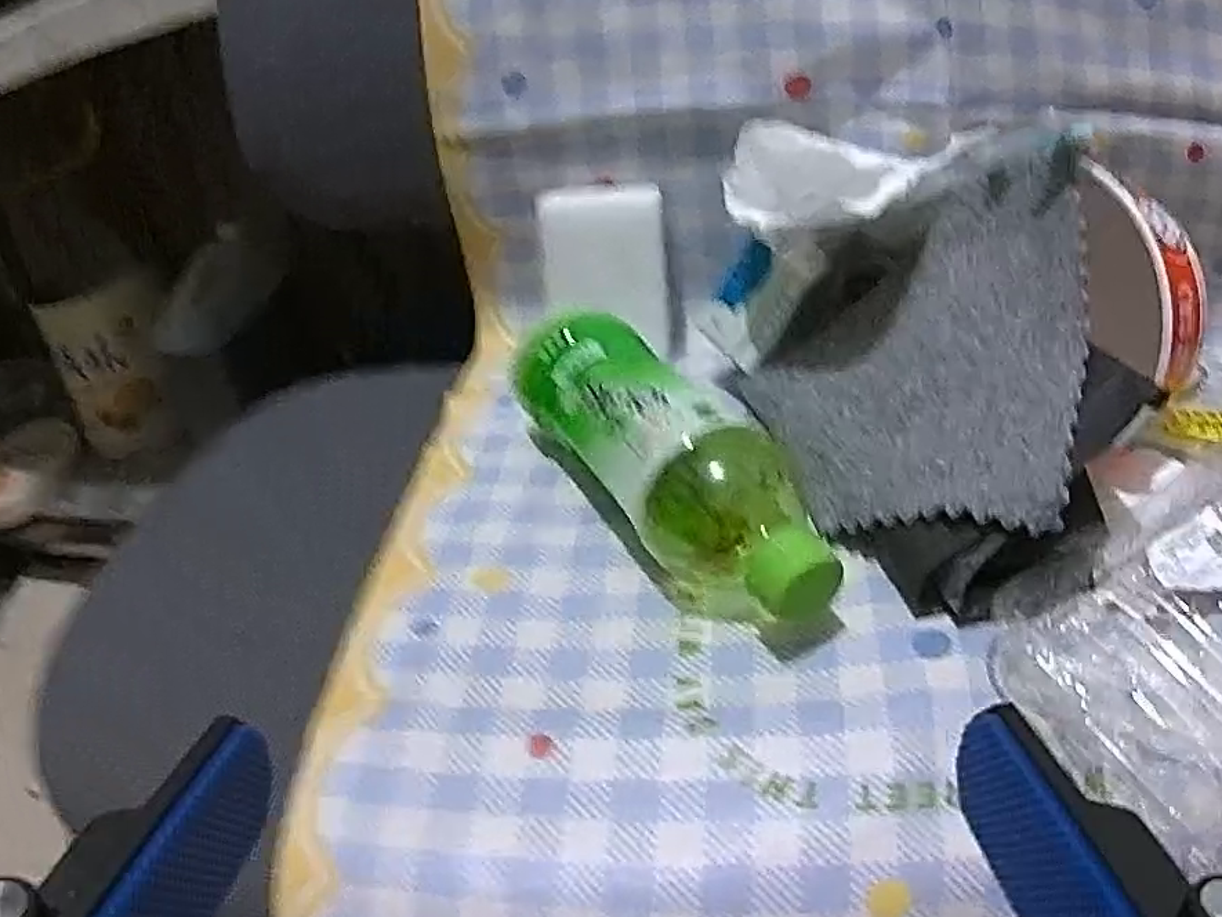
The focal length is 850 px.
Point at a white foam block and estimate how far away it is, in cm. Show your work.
Pixel: (602, 246)
Opposite edges: (541, 277), (666, 267)
Size in pixels = sqrt((666 - 541)^2 + (277 - 267)^2) = 125 px
Actual size: about 7.4 cm
Distance from the camera = focal length * actual size / size in pixels = 850 * 7.4 / 125 = 50.3 cm
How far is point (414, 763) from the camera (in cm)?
29.8
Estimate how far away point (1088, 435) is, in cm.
29.2
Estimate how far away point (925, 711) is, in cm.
28.3
